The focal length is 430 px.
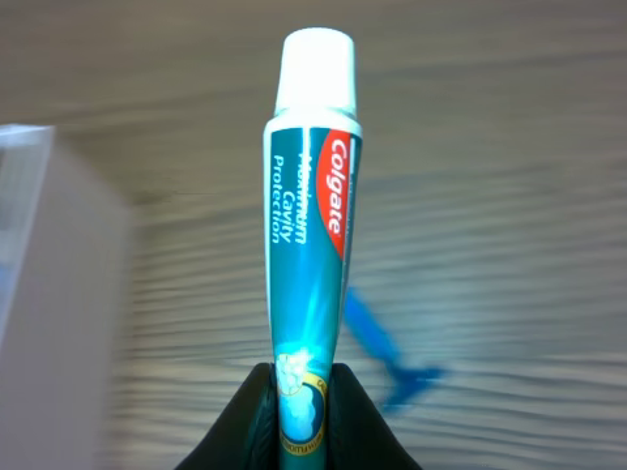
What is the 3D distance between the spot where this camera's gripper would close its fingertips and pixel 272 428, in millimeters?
15

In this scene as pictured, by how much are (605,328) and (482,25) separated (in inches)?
9.30

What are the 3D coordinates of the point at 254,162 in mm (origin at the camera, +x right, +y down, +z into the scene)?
(-44, -54, 312)

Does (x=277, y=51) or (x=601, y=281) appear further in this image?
(x=277, y=51)

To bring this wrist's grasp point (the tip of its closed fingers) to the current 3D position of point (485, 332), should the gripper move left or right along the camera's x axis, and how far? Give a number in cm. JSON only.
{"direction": "right", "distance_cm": 10.0}

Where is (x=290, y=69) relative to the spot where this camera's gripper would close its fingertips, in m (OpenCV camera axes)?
(0.000, -0.066, -0.013)

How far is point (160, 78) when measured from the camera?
0.36 m

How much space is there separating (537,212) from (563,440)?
127mm

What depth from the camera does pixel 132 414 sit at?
250mm

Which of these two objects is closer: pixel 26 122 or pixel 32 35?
pixel 26 122

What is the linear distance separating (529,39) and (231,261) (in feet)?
0.89

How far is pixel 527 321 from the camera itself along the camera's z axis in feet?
0.79

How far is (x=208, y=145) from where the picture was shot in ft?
1.06

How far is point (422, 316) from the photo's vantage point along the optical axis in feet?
0.82

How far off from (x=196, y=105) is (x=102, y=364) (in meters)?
0.21

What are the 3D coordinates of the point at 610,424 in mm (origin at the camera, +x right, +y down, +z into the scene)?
(147, 94, 214)

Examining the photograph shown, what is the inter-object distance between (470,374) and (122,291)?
0.21m

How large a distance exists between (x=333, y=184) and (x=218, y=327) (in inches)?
8.16

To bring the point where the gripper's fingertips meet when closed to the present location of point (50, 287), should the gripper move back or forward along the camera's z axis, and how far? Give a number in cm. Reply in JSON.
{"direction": "forward", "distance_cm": 10.9}

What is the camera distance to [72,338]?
0.22 meters

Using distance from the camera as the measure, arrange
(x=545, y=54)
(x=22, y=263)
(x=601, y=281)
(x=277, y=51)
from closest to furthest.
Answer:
(x=22, y=263)
(x=601, y=281)
(x=545, y=54)
(x=277, y=51)

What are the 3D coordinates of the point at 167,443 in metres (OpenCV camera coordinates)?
(-0.084, 0.120, 0.241)

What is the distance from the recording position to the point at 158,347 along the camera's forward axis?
26.5cm

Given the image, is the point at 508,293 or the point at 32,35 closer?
the point at 508,293

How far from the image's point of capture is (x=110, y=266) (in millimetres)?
257

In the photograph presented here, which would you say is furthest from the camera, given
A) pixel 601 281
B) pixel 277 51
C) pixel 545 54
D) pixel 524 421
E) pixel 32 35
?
pixel 32 35

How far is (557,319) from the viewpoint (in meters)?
0.24
